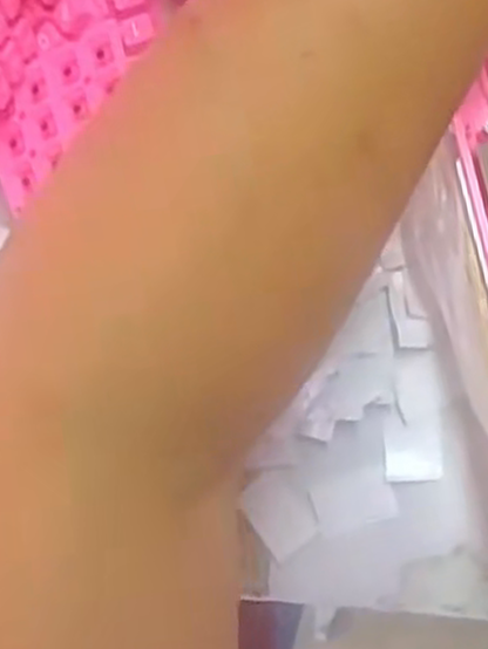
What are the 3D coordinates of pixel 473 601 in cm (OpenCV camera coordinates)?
(8.3, 10.1, 32.0)

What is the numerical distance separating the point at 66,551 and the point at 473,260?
0.178m

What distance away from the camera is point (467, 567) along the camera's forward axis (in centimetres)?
32.2

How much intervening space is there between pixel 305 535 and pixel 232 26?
198 millimetres

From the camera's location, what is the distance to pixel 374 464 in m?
0.329

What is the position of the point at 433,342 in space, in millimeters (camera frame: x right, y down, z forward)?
(69, 7, 323)

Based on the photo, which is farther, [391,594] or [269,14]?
[391,594]

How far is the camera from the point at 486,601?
319 millimetres

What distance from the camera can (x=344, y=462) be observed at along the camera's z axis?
330mm

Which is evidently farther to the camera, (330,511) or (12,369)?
(330,511)

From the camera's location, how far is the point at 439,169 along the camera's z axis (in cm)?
30.3

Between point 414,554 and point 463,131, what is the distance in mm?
152

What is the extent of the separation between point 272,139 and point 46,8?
0.583 ft

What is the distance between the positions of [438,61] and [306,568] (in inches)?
7.69

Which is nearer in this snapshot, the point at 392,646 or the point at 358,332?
the point at 358,332

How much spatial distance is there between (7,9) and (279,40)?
6.10 inches

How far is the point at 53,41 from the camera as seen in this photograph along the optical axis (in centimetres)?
33.4

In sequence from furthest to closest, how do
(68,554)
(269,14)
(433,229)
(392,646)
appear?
(392,646), (433,229), (269,14), (68,554)

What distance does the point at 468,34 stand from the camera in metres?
0.215

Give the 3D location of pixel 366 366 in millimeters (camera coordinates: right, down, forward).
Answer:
(45, 15, 328)

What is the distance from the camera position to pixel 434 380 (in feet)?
1.065

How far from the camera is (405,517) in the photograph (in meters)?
0.327

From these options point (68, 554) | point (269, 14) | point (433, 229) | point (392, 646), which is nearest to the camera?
point (68, 554)
